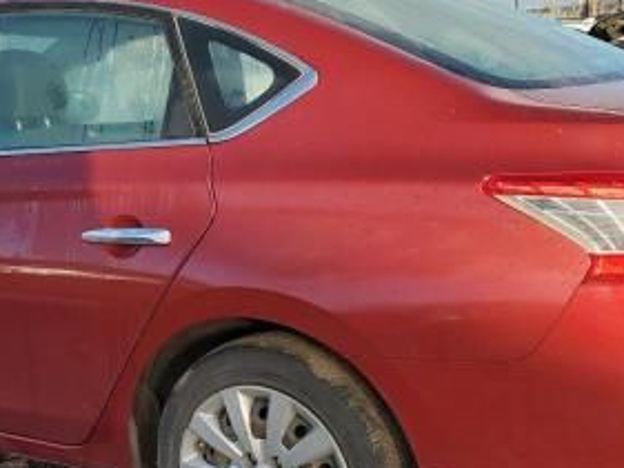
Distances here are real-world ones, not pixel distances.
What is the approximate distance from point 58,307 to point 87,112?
21.6 inches

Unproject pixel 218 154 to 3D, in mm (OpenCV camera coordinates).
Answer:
(-232, -199, 3021)

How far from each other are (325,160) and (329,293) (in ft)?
1.05

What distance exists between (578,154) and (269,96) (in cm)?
79

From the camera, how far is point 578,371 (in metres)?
2.61

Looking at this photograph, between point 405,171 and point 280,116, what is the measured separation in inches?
14.8

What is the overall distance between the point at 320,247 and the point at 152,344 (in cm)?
56

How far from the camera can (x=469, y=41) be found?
330 centimetres

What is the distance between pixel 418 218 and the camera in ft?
9.00

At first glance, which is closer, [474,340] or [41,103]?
[474,340]

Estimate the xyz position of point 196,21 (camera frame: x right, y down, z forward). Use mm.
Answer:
(-305, -560, 3204)

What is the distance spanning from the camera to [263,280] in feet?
9.46

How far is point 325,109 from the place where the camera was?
2939 mm

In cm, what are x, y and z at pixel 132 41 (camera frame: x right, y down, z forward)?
(-49, -53, 330)

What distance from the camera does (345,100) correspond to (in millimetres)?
2928

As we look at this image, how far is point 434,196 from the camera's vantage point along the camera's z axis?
2742mm

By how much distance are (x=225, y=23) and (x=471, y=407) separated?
3.87 feet

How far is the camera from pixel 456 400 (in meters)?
2.74

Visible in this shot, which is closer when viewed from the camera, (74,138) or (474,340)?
(474,340)

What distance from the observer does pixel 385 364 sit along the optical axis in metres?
2.79

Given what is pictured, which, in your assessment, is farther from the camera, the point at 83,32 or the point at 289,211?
the point at 83,32
